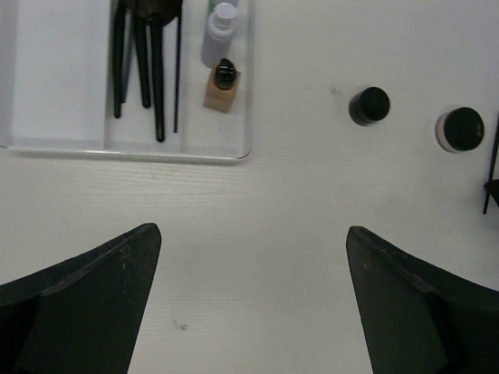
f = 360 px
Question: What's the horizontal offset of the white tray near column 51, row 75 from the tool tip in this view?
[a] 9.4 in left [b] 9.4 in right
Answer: a

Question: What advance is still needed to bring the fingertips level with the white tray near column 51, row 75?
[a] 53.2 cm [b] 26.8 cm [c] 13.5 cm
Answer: b

